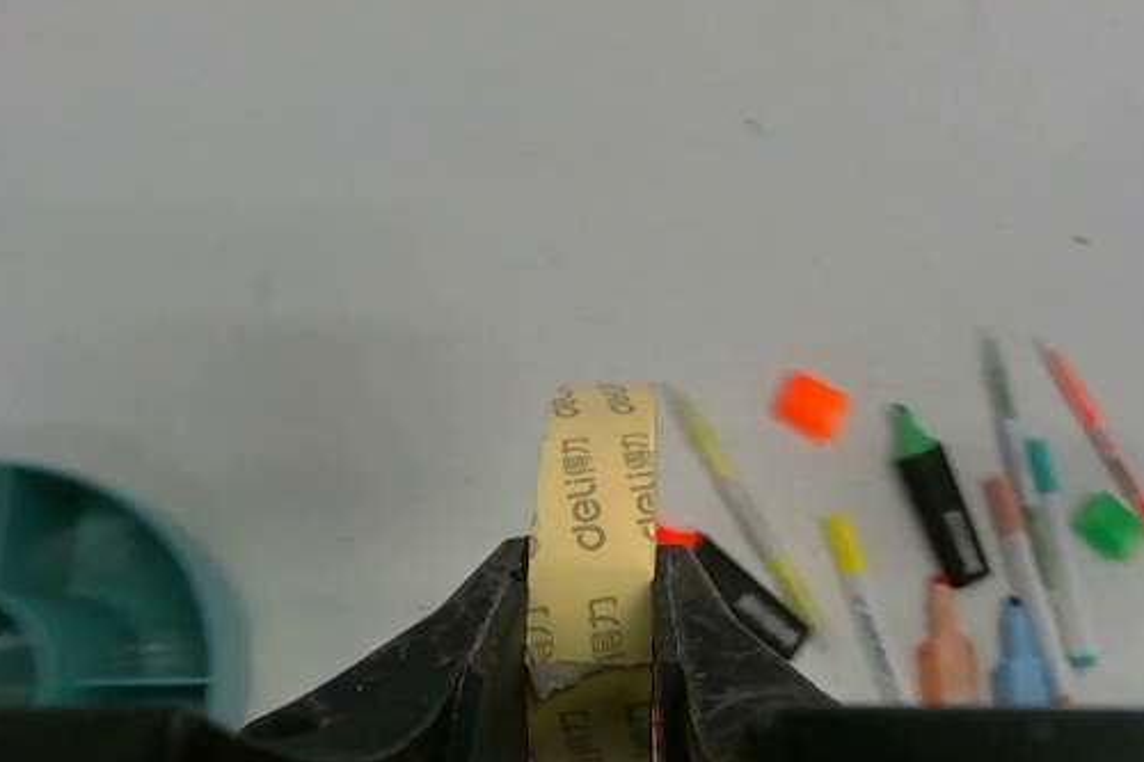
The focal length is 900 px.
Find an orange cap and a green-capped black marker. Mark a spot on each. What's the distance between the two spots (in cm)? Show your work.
Orange cap: at (813, 406), depth ≈ 45.9 cm
Green-capped black marker: at (918, 458), depth ≈ 45.9 cm
Gap across the image ≈ 6.1 cm
Depth gap = 45.9 - 45.9 = 0.0 cm
Distance = √(gap across the image² + depth gap²) = √(6.1² + 0.0²) = 6.1 cm
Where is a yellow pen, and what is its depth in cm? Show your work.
Position in the image: (735, 497)
Edges: (671, 390), (818, 630)
Size in the image = √((818 - 671)² + (630 - 390)²) = 281 px
Real size ≈ 14.0 cm
Distance = focal length × real size / size in the image = 900 × 14.0 / 281 = 44.8 cm
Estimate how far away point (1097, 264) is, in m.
0.522
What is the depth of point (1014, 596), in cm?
47.2
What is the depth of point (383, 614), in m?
0.410
